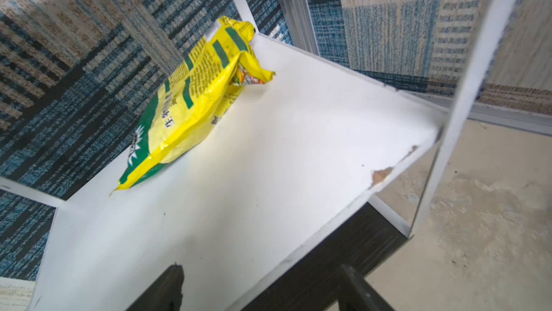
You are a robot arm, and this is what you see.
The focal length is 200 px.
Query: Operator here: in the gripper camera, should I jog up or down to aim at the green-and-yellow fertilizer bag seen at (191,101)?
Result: up
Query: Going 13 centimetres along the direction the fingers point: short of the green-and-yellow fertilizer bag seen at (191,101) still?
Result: no
